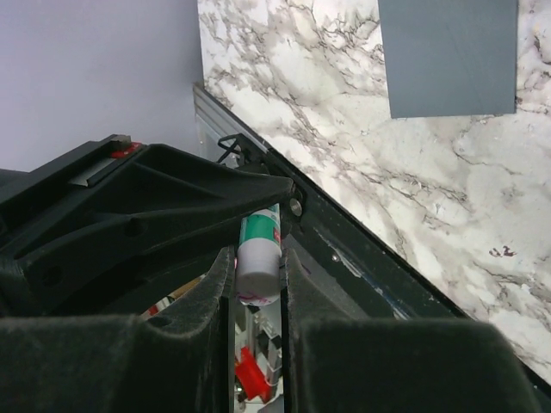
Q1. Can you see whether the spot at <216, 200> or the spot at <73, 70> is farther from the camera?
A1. Checking the spot at <216, 200> against the spot at <73, 70>, the farther from the camera turns out to be the spot at <73, 70>.

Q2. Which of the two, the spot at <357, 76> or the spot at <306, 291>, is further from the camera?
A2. Between the spot at <357, 76> and the spot at <306, 291>, the object deeper in the scene is the spot at <357, 76>.

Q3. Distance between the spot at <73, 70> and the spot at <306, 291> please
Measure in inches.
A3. The spot at <73, 70> and the spot at <306, 291> sit about 25.7 in from each other.

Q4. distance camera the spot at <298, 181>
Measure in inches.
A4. The camera's distance to the spot at <298, 181> comes out to 20.5 in.

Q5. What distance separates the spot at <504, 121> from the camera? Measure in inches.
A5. The depth at the spot at <504, 121> is 9.8 in.

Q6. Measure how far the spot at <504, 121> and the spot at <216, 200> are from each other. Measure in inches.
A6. From the spot at <504, 121> to the spot at <216, 200> it is 8.9 in.

